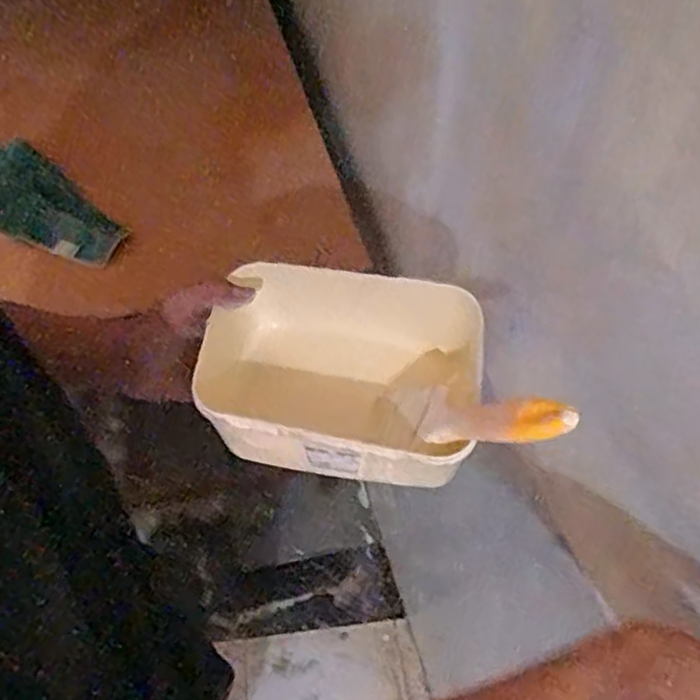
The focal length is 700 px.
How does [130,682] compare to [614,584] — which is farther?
[614,584]

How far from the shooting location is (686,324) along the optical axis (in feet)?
1.37

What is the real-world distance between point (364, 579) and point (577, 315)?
0.99 meters

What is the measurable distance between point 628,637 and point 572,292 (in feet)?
0.84

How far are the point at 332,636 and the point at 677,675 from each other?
1042mm

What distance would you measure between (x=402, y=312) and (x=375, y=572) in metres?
0.99

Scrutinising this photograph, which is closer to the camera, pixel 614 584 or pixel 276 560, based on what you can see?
pixel 614 584

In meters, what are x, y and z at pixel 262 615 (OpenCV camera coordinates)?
(-0.167, 0.508, 1.330)

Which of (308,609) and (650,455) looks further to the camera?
(308,609)

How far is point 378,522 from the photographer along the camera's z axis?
1.44 metres

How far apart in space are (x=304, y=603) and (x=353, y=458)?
0.98m

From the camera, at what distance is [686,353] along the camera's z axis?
42.1 centimetres

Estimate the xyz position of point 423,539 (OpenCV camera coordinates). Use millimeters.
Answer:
(150, 387, 1419)

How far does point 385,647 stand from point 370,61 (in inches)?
40.19

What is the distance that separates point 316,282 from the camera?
0.52 meters

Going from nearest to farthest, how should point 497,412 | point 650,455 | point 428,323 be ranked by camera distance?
point 497,412, point 650,455, point 428,323

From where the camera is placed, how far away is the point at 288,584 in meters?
1.38

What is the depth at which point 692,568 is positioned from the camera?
45.0cm

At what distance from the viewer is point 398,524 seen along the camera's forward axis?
1436mm

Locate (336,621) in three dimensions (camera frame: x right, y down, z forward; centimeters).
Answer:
(-2.6, 52.2, 133.7)

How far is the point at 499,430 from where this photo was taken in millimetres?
401

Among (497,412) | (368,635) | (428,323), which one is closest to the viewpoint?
(497,412)

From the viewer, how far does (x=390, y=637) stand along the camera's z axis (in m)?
1.32
